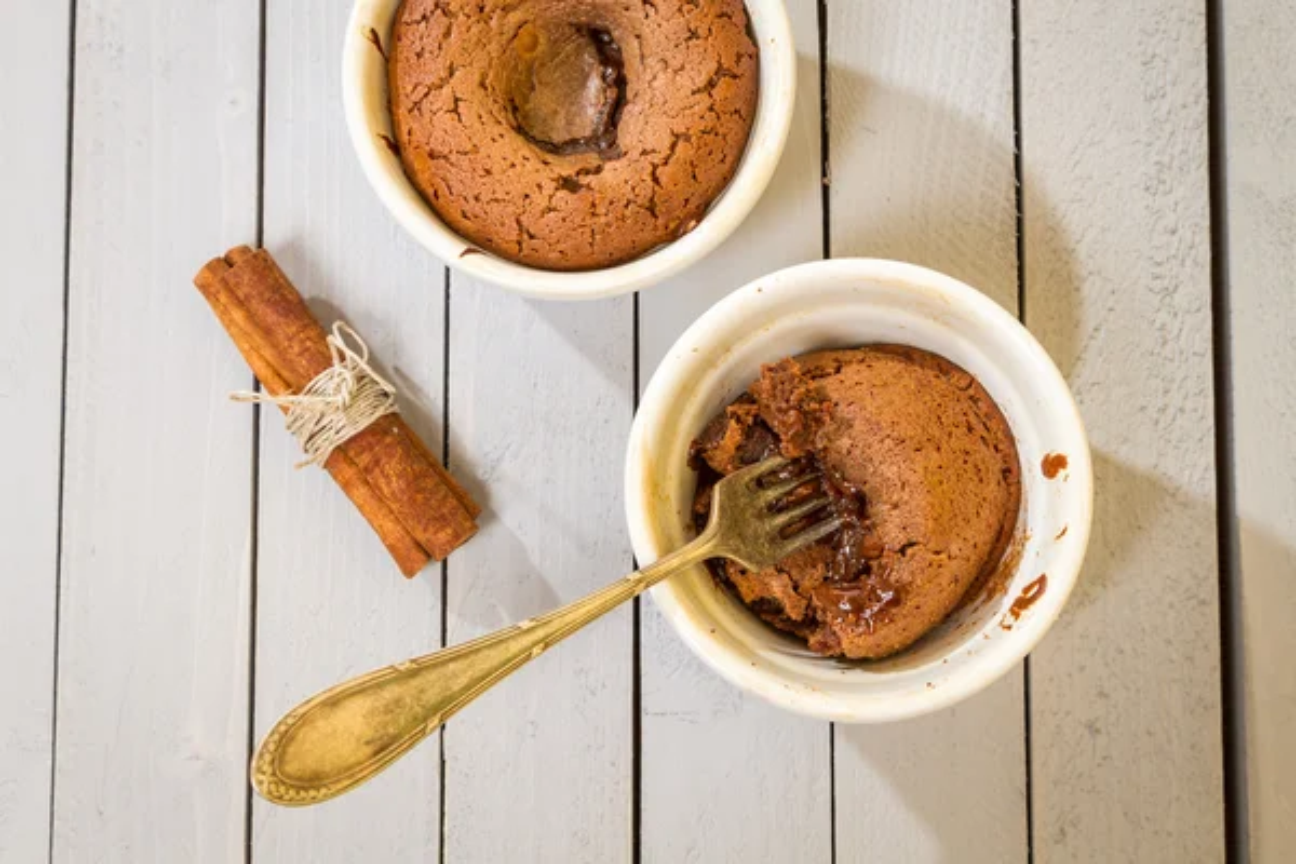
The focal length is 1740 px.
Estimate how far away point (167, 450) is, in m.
0.418
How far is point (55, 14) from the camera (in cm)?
42.1
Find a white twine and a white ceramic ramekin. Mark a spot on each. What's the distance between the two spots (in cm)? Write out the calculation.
White twine: pixel (333, 398), depth ≈ 39.6 cm
White ceramic ramekin: pixel (849, 325), depth ≈ 36.9 cm
Offset across the image ≈ 11.5 cm
Depth offset = 39.6 − 36.9 = 2.7 cm
Total distance = √(offset across the image² + depth offset²) = √(11.5² + 2.7²) = 11.8 cm
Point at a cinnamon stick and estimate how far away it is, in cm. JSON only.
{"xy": [368, 454], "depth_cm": 39.9}
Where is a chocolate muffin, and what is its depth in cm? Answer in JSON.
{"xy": [882, 493], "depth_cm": 35.1}
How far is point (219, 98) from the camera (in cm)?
41.7
